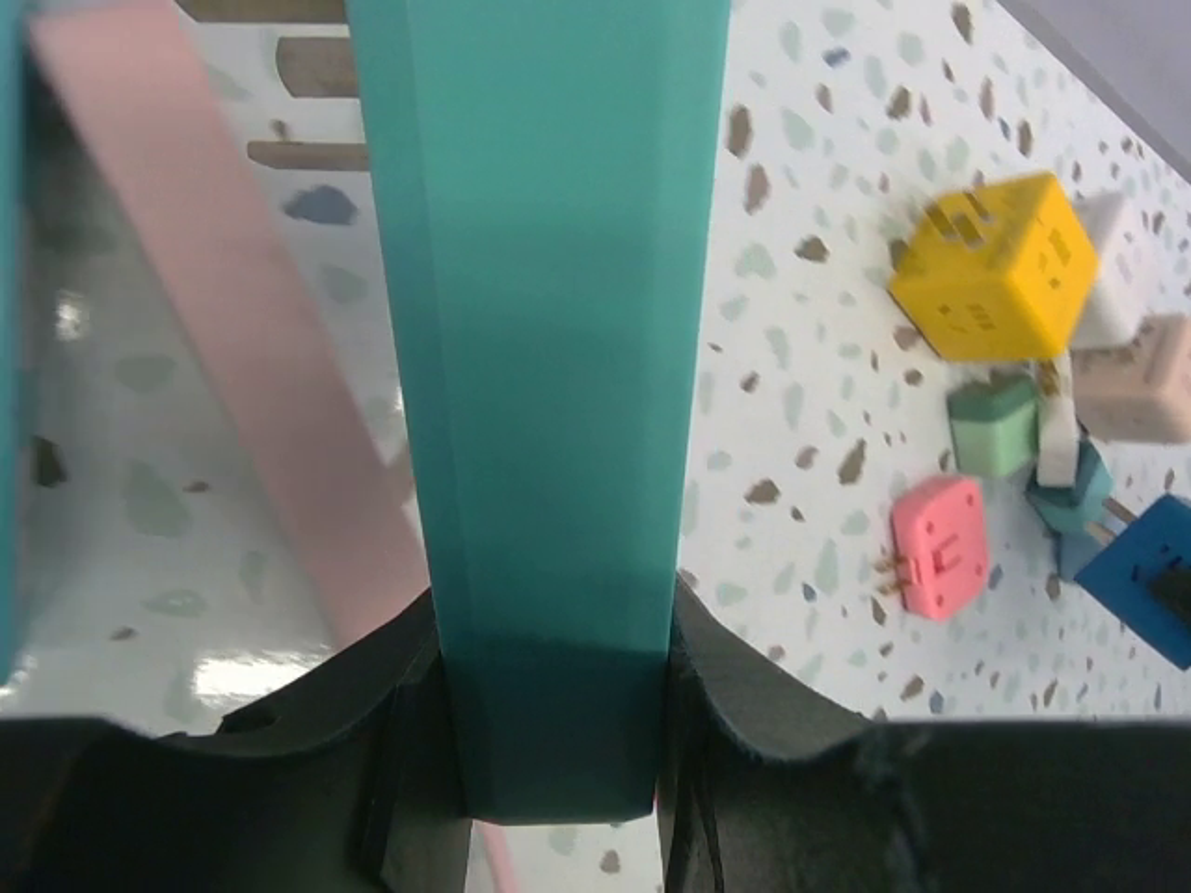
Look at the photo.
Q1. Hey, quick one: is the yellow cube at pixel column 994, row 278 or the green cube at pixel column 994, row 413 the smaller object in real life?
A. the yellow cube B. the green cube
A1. B.

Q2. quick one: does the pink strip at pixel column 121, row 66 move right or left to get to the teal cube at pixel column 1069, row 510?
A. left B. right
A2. B.

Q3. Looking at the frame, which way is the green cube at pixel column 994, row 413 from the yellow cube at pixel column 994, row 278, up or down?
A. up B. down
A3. B.

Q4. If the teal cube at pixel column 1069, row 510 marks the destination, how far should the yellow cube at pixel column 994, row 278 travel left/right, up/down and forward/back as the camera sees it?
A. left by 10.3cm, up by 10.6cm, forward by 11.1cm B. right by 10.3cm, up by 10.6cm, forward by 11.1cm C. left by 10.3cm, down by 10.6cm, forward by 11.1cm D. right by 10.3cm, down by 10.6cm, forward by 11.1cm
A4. D.

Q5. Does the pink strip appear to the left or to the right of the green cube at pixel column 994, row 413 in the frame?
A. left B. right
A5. A.

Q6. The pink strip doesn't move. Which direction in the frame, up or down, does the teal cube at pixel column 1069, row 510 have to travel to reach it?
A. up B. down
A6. A.

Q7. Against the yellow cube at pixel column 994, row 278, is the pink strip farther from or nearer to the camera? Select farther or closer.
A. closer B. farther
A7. A.

